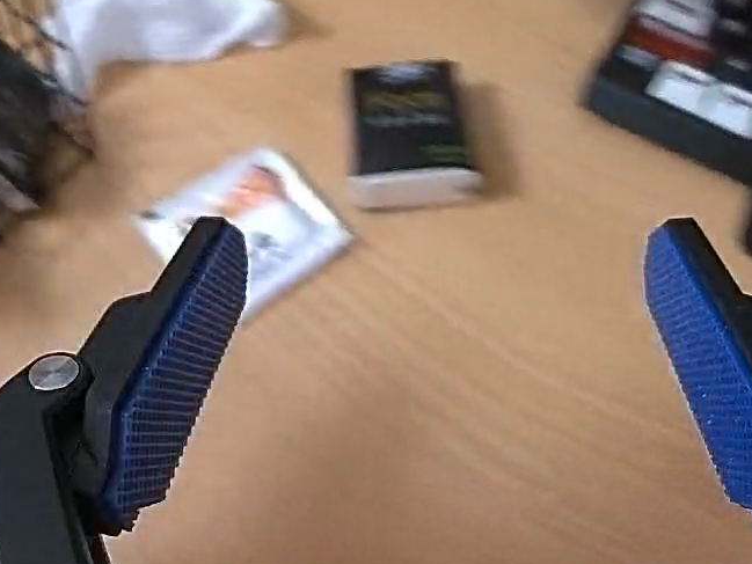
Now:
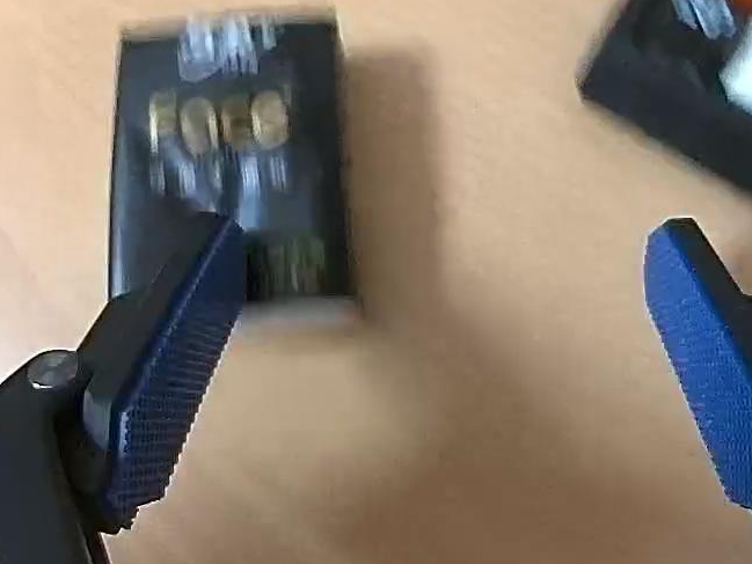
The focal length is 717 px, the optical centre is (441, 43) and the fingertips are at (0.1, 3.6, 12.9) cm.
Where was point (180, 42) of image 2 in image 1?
[381, 72]
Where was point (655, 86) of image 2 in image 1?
[616, 98]
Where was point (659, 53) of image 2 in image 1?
[616, 81]
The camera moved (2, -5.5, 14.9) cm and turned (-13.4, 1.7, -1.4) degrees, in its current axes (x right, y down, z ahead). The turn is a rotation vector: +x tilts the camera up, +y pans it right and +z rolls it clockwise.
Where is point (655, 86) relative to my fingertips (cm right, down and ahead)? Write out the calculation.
In image 1: (616, 98)
Lens distortion: small
Without the rotation = (616, 98) rotated by (13.4, -1.7, 1.4) degrees = (596, -66)
Disparity in y = -66 - 86 = -152 px
Pixels from centre = -66 - 43 = -109 px
Depth = (focal length * move down - pixels from centre * move ahead) / disparity = (717 * (-5.5) - (-109) * 14.9) / (-152) = (-3943.5 - (-1624.1)) / (-152) = -2319.4 / (-152) = 15.3 cm
Right of the camera = (x - centre x) * depth / focal length = (655 - 441) * 15.3 / 717 = 4.6 cm
Down from the camera = (y - centre y) * depth / focal length = (86 - 43) * 15.3 / 717 = 0.9 cm
From the fingertips = (right, down, depth) - fingertips = (4.6, 0.9, 15.3) - (0.1, 3.6, 12.9) = (4.5, -2.7, 2.4) cm
Would closing now pinch that exact spot? no
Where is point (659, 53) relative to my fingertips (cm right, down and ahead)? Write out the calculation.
In image 1: (616, 81)
Lens distortion: small
Without the rotation = (616, 81) rotated by (13.4, -1.7, 1.4) degrees = (597, -84)
Disparity in y = -84 - 53 = -137 px
Pixels from centre = -84 - 43 = -127 px
Depth = (focal length * move down - pixels from centre * move ahead) / disparity = (717 * (-5.5) - (-127) * 14.9) / (-137) = (-3943.5 - (-1892.3)) / (-137) = -2051.2 / (-137) = 15.0 cm
Right of the camera = (x - centre x) * depth / focal length = (659 - 441) * 15.0 / 717 = 4.6 cm
Down from the camera = (y - centre y) * depth / focal length = (53 - 43) * 15.0 / 717 = 0.2 cm
From the fingertips = (right, down, depth) - fingertips = (4.6, 0.2, 15.0) - (0.1, 3.6, 12.9) = (4.5, -3.4, 2.1) cm
Would closing now pinch that exact spot? no
